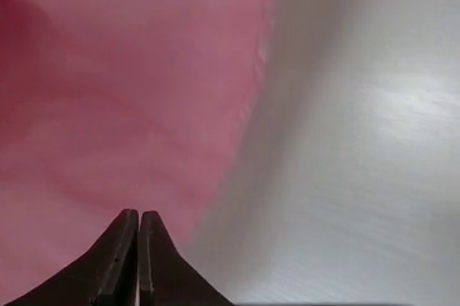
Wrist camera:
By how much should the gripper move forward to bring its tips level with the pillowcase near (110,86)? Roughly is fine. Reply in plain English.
Along the gripper's pointing direction, the pillowcase near (110,86) lies ahead of the fingertips by 7 inches.
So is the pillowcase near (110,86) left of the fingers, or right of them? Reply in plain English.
To center on the pillowcase near (110,86), the arm must translate left.
